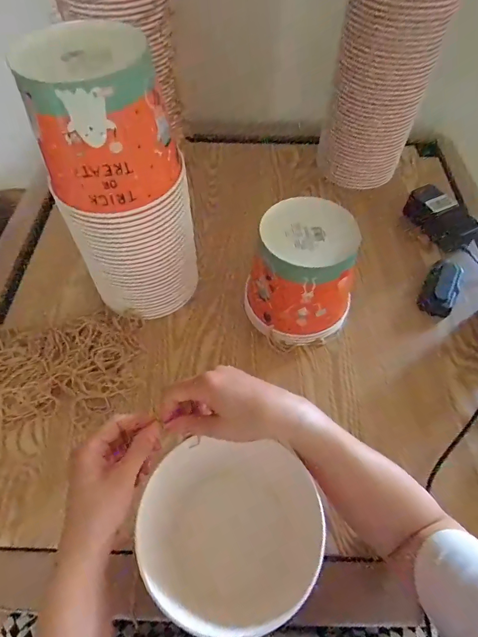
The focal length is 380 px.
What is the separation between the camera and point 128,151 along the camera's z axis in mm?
392

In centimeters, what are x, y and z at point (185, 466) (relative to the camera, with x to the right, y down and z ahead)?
(-6.5, 18.1, 46.6)

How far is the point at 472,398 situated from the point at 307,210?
0.344 metres

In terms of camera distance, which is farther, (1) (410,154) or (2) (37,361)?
(1) (410,154)

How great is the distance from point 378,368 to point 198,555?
0.344 m

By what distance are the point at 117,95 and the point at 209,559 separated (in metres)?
0.492

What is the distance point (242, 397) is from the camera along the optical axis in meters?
0.335

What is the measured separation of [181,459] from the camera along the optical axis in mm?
468

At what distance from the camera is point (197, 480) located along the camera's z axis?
1.522 ft

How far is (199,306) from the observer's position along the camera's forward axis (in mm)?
629

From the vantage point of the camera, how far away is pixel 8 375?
516 millimetres

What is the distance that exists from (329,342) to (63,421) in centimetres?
39.2

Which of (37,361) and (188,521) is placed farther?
(37,361)

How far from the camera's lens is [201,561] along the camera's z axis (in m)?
0.434

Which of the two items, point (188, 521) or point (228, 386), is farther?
point (188, 521)

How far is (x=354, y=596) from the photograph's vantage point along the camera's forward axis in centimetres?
41.5

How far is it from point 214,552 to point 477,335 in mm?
489

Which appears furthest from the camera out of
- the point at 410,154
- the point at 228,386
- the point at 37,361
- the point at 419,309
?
the point at 410,154

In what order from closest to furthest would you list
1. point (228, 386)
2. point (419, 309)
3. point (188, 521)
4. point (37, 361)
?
point (228, 386) → point (188, 521) → point (37, 361) → point (419, 309)

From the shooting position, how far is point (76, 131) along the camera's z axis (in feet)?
1.186

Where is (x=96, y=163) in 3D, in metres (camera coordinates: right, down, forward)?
(-0.144, -0.156, 0.388)

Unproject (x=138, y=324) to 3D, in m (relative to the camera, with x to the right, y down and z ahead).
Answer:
(-0.155, 0.009, 0.590)

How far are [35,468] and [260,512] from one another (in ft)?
0.930
